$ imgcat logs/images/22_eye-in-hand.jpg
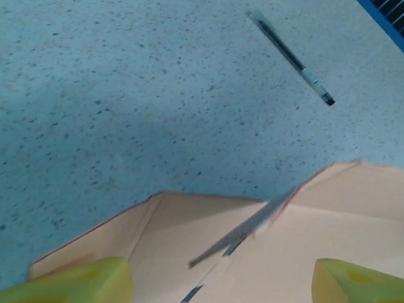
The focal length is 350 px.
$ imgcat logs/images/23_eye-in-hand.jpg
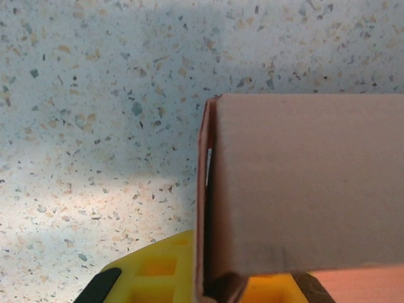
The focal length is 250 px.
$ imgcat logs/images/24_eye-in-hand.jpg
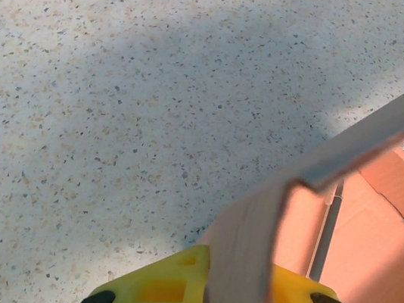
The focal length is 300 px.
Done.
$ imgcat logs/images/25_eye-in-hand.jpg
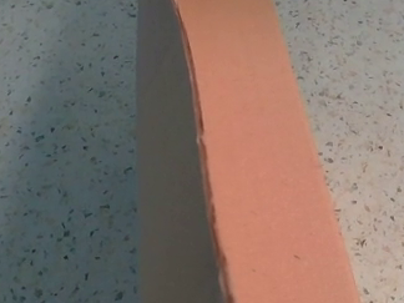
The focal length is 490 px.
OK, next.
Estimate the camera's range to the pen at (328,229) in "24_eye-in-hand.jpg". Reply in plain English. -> Around 8.2 in.
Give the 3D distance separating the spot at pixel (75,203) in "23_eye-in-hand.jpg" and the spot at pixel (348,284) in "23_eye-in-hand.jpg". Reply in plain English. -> Somewhere around 5.7 in.
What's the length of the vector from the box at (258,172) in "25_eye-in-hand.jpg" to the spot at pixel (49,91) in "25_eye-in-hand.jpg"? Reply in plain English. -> Estimated: 8.2 in.
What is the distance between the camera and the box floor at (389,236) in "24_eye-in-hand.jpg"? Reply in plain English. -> About 8.4 in.
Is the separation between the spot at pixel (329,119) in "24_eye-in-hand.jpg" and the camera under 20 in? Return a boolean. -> True
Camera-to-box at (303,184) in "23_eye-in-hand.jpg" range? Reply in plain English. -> Estimated at 1.7 in.
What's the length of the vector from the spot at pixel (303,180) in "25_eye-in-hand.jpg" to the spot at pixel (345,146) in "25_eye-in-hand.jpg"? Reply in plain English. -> Looks like 6.0 in.
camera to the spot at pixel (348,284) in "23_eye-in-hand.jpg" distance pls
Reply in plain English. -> Somewhere near 5.0 in.
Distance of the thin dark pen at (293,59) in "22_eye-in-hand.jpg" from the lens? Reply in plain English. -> 15.7 in from the camera.
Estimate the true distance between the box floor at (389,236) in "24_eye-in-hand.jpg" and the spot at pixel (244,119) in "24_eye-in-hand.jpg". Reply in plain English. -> They're about 5.5 in apart.
